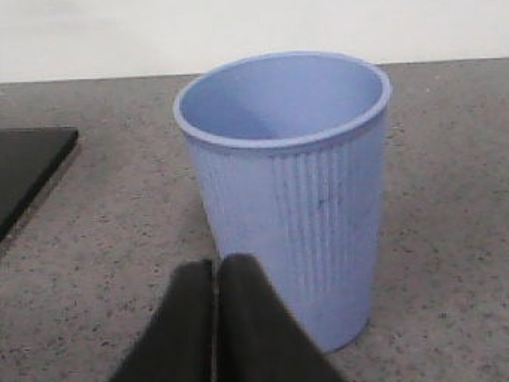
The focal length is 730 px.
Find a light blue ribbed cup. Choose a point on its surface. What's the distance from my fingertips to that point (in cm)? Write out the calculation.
Where the fingertips would meet: pixel (221, 312), depth ≈ 11.7 cm
Light blue ribbed cup: pixel (320, 173), depth ≈ 24.6 cm
Forward = object depth − fingertip depth = 24.6 − 11.7 = 12.9 cm
Right of the fingertips ≈ 3.4 cm
Down from the fingertips ≈ -1.2 cm
Total distance = √(forward² + right² + down²) = √(12.9² + 3.4² + (-1.2)²) = 13.4 cm
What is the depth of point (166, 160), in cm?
46.7
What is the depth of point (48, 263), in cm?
38.2
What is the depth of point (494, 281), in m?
0.321
